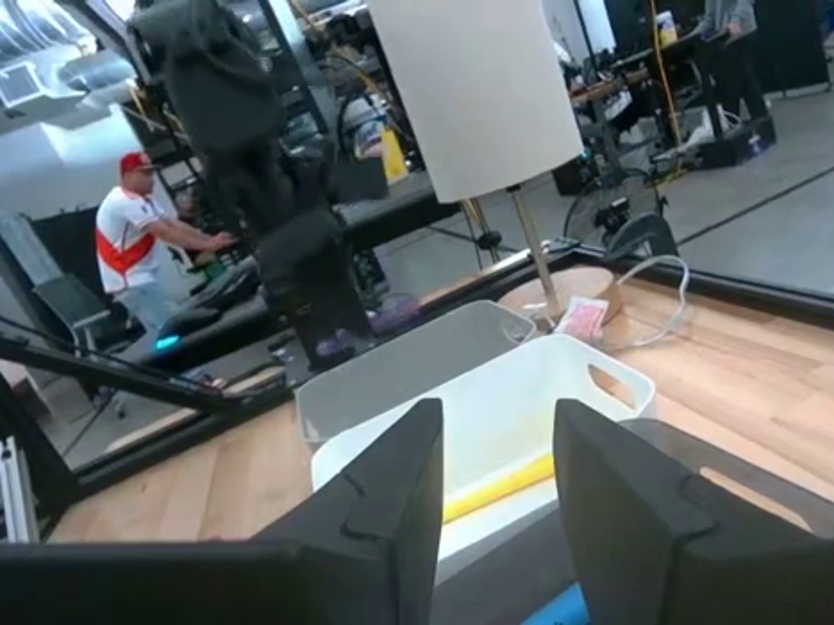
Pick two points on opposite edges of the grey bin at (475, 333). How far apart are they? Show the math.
Actual span ≈ 20.6 cm
Edge pixels: (298, 419), (515, 314)
Span in the image = √((515 - 298)² + (419 - 314)²) = 241 px
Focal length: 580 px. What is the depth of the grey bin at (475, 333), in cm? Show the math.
Depth = focal length × actual span / span in the image = 580 × 20.6 / 241 = 49.6 cm
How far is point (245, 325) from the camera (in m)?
1.069
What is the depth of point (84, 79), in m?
4.711
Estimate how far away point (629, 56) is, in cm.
443.0
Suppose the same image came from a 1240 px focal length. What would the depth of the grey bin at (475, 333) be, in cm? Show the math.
Depth = focal length × actual span / span in the image = 1240 × 20.6 / 241 = 106.0 cm
